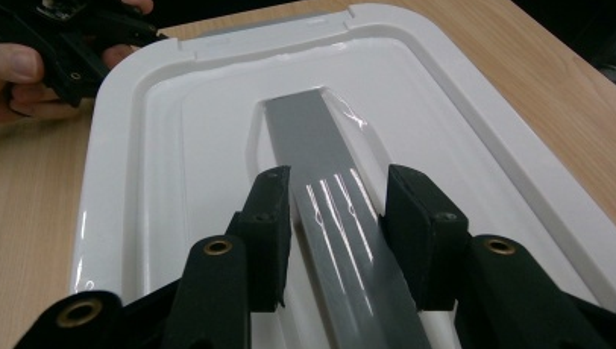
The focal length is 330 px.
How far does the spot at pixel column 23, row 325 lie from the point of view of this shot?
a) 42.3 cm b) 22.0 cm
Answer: b
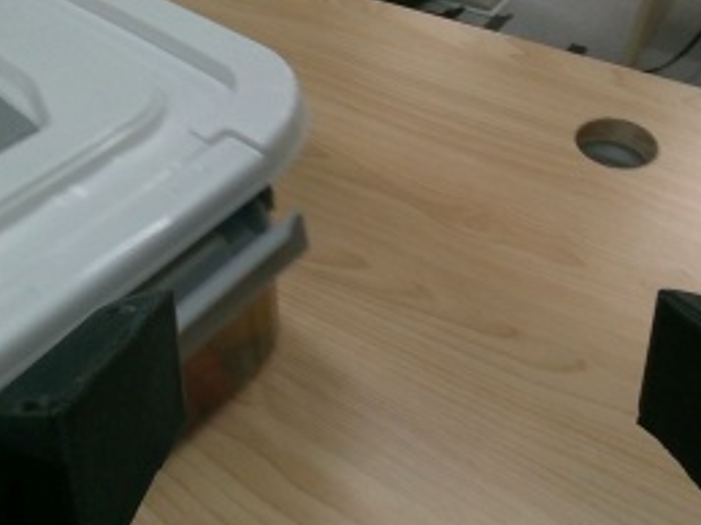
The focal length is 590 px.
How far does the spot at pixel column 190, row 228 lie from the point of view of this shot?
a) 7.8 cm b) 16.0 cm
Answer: b
